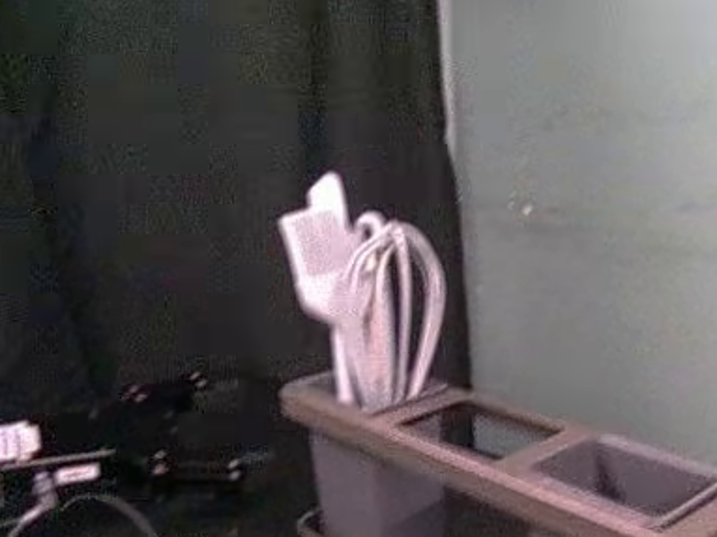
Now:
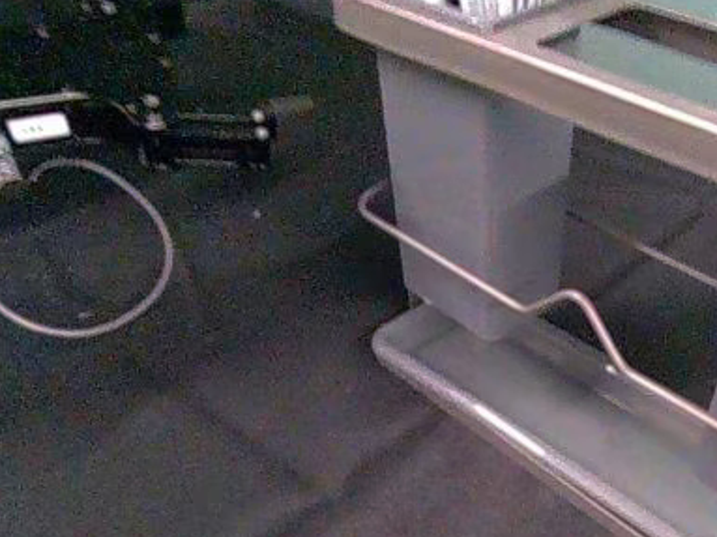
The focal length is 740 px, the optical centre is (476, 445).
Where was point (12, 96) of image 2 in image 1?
[64, 454]
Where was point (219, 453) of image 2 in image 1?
out of view
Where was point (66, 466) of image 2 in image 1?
out of view
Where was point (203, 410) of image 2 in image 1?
out of view
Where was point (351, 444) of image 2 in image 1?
out of view
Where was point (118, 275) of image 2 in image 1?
out of view
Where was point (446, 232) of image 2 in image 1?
out of view
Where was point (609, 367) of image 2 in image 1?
out of view
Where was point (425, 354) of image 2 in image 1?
out of view
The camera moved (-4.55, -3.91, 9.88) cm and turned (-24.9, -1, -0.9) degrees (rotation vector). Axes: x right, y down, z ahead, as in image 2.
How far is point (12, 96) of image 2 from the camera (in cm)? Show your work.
Match in image 1: (64, 454)
Lens distortion: small
With the camera's turn undone = (64, 454) rotated by (24.9, 1, 0.9) degrees = (44, 107)
Disparity in x = 44 - 12 = 32 px
Pixels from centre = 44 - 476 = -432 px
Depth = (focal length * move right - pixels from centre * move ahead) / disparity = (740 * (-4.55) - (-432) * 9.88) / 32 = (-3367 - (-4268.16)) / 32 = 901.16 / 32 = 28.2 cm
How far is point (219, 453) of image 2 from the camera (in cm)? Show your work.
Match in image 1: out of view, so can't triangulate
Depth by eye ≈ 32.4 cm
